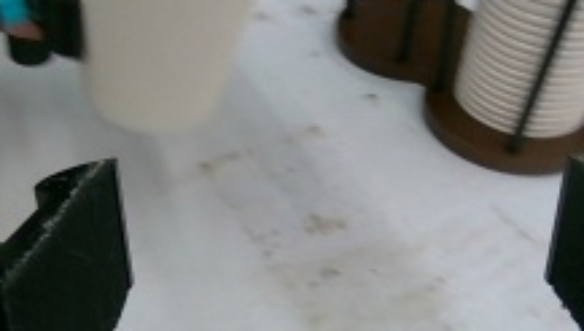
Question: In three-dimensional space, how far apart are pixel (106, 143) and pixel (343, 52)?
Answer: about 0.172 metres

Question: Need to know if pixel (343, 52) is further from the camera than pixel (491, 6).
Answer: yes

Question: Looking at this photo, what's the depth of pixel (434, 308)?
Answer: about 0.252 metres

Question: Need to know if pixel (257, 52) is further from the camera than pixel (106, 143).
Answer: yes

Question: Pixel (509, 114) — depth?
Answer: about 0.322 metres

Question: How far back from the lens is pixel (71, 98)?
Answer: about 0.369 metres

